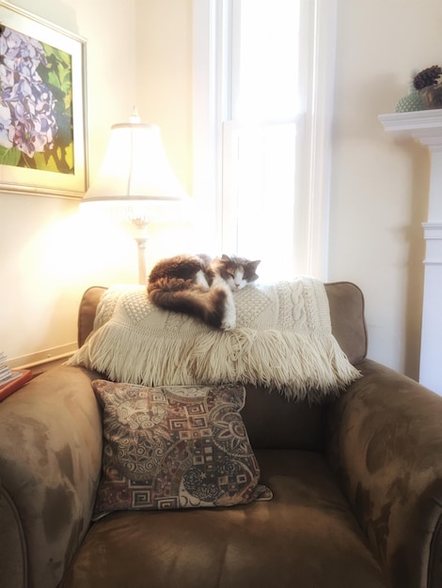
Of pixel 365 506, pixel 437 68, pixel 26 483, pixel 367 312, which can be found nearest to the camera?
pixel 26 483

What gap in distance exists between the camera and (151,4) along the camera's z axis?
204 centimetres

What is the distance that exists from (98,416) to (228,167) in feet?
4.13

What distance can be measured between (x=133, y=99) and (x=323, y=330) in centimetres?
140

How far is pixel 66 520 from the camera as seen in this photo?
96 centimetres

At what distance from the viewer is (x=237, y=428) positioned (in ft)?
4.15

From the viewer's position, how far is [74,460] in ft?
3.48

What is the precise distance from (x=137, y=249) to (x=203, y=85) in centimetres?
76

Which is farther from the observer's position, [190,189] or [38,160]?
[190,189]

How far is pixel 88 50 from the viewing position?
1.85 metres

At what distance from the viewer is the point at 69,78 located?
176 cm

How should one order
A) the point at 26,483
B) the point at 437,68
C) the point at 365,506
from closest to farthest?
the point at 26,483, the point at 365,506, the point at 437,68

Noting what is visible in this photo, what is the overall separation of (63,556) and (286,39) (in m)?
2.02

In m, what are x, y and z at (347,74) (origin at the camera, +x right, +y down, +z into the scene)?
(0.50, -0.86, 1.79)

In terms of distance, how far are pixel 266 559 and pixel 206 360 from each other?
0.59 meters

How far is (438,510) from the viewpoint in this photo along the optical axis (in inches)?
34.0

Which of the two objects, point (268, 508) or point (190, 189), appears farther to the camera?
point (190, 189)

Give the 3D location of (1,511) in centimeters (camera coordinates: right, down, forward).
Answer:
(-42, 41, 86)

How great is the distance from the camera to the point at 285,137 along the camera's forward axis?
1981mm

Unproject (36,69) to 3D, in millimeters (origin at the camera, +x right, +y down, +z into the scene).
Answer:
(-654, -798, 1609)

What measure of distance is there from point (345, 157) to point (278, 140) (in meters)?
0.33

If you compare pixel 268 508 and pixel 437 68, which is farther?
pixel 437 68

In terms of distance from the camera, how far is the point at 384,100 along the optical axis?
5.73 feet
